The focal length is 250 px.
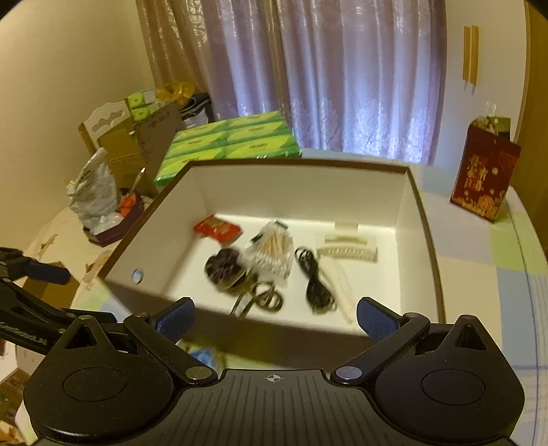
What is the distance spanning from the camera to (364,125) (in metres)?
1.287

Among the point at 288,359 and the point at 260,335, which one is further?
the point at 288,359

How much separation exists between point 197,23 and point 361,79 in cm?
102.9

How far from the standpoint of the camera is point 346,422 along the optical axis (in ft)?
0.133

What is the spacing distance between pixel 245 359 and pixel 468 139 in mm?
468

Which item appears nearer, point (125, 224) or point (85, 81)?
point (125, 224)

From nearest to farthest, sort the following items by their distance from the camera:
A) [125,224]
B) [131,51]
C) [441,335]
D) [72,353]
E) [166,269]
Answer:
[72,353] → [441,335] → [166,269] → [125,224] → [131,51]

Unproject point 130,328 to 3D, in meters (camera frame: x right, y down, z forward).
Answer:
(-0.050, 0.032, 0.076)

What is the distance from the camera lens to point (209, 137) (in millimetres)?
506

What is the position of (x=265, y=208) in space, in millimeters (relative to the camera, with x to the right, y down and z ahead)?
(-13, -48, 425)

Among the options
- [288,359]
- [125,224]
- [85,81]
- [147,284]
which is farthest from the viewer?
[85,81]

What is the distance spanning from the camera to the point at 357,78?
3.661 ft

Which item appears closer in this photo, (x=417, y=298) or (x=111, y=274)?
(x=417, y=298)

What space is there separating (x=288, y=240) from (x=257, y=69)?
1241 millimetres

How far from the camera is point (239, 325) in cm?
19.6

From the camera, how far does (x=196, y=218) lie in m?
0.432

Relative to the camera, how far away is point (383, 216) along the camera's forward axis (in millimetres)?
373

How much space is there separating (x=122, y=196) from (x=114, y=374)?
1207 millimetres

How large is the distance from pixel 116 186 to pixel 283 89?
101.0cm

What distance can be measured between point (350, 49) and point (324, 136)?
554mm

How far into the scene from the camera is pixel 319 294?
0.306 metres

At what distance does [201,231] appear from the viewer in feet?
1.356

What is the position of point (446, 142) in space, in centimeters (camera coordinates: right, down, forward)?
(84.4, -46.4, 98.2)
